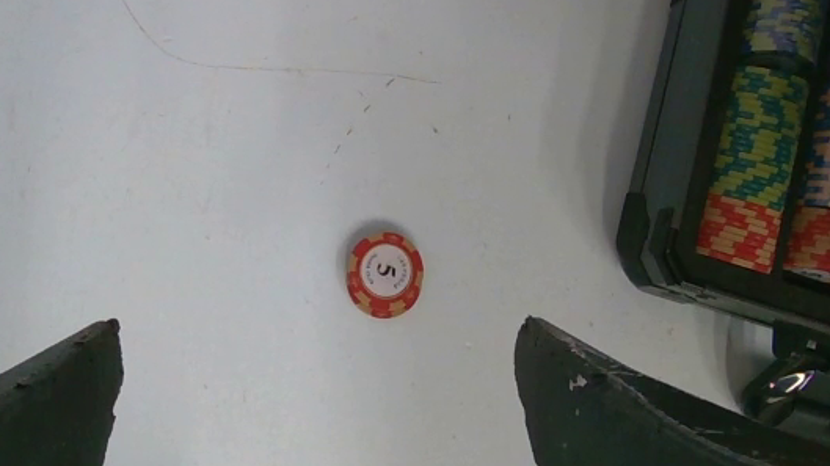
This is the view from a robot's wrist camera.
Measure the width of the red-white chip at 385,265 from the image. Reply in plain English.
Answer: Looks like 3.9 centimetres.
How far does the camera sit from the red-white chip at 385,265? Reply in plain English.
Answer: Depth: 34.4 centimetres.
